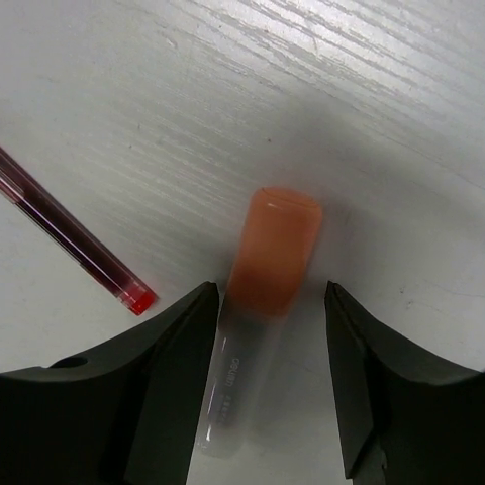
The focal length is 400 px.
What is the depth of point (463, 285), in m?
0.147
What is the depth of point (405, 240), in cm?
14.2
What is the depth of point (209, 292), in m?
0.133
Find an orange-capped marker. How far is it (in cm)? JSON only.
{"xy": [284, 217], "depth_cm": 12.9}
